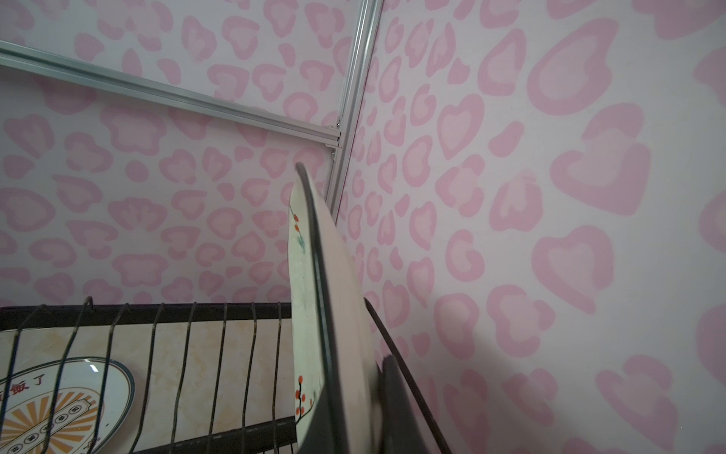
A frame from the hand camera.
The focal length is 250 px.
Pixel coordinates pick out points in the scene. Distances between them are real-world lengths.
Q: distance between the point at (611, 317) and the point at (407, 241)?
About 242 millimetres.
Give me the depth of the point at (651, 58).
About 185 millimetres from the camera.
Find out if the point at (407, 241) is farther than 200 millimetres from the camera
Yes
